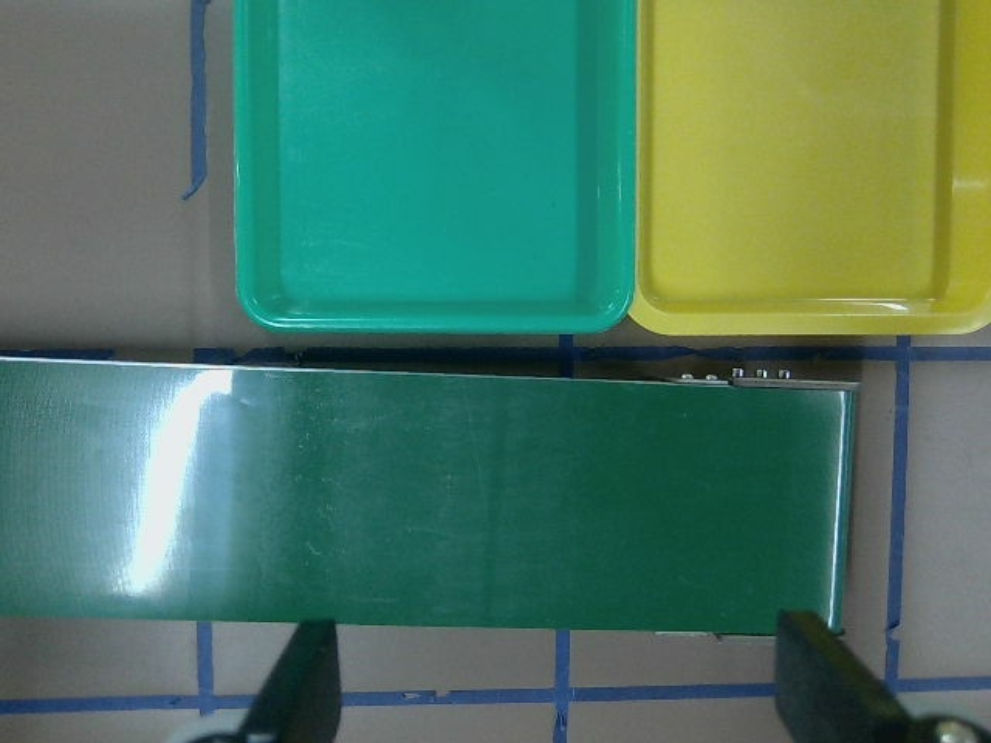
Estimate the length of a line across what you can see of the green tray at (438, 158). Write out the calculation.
Real span ~ 24.7 cm
Edge pixels: (237, 166), (634, 166)
Span in the image = 634 - 237 = 397 px
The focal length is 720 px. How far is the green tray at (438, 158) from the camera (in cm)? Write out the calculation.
Depth = focal length * real span / span in the image = 720 * 24.7 / 397 = 44.8 cm
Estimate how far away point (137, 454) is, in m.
0.412
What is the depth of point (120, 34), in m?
0.464
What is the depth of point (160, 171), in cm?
47.0
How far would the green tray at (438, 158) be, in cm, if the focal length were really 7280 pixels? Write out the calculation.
Depth = focal length * real span / span in the image = 7280 * 24.7 / 397 = 452.9 cm
